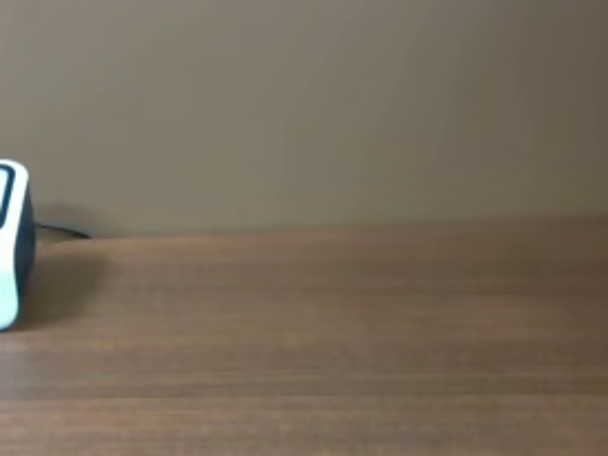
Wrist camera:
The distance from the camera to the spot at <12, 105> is 22.4 in.
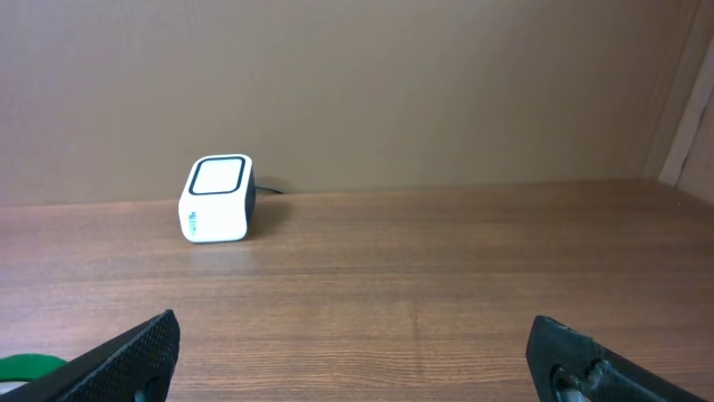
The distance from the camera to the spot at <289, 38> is 21.0 in.
